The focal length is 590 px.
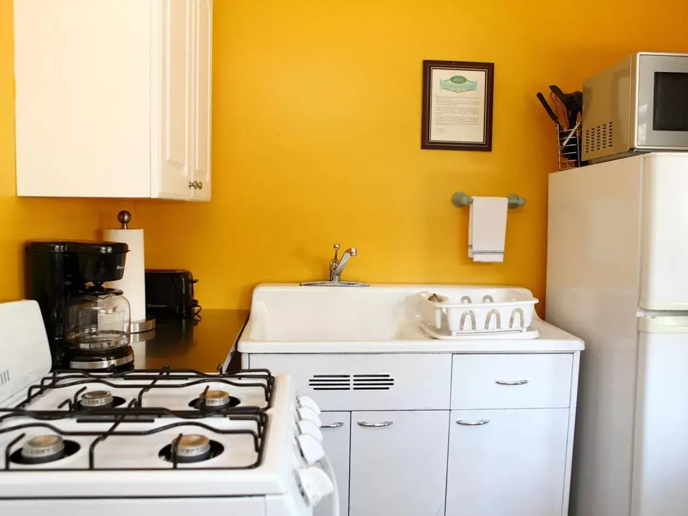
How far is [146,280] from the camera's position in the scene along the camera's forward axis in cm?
217

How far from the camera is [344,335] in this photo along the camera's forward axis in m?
2.36

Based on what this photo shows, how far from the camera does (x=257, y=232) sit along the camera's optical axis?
95.1 inches

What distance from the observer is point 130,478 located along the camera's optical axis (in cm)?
80

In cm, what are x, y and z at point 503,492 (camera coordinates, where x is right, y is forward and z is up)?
(52, 192, -77)

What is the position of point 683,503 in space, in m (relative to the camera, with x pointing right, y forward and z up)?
(1.00, 1.74, -0.72)

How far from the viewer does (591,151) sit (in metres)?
2.05

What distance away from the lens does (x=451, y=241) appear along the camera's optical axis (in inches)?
97.7

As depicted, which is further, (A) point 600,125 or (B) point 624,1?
(B) point 624,1

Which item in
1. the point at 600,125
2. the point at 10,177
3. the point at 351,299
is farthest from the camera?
the point at 351,299

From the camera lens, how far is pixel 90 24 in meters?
1.45

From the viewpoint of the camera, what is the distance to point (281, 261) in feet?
7.98

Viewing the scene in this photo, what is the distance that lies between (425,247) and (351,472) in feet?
3.27

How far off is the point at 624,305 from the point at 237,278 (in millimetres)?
1436

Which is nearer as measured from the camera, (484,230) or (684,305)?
(684,305)

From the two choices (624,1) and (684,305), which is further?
(624,1)

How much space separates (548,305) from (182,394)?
1.64 m

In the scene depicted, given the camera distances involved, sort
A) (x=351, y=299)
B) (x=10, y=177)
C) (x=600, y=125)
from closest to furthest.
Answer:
(x=10, y=177), (x=600, y=125), (x=351, y=299)

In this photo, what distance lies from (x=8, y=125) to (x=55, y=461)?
0.92m

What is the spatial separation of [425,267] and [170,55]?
1.34 meters

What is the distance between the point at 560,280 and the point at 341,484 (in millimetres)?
1112

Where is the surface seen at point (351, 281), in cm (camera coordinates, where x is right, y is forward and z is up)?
(3, 242, -10)

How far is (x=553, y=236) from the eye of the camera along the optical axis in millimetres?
2318
